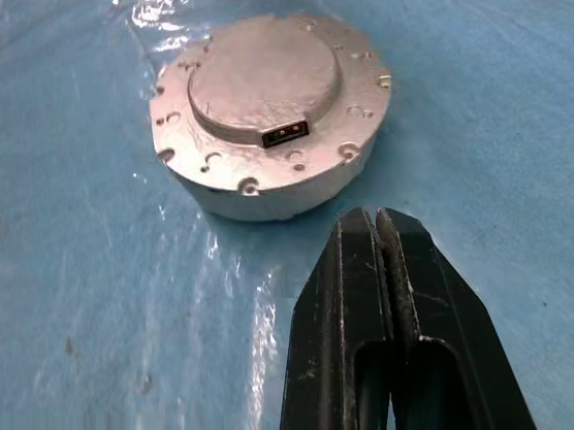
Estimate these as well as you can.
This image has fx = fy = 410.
Determine the physical width of the lid.
Answer:
~9.6 centimeters
Tell me the distance from the viewpoint to the lid.
Answer:
~16.0 centimeters
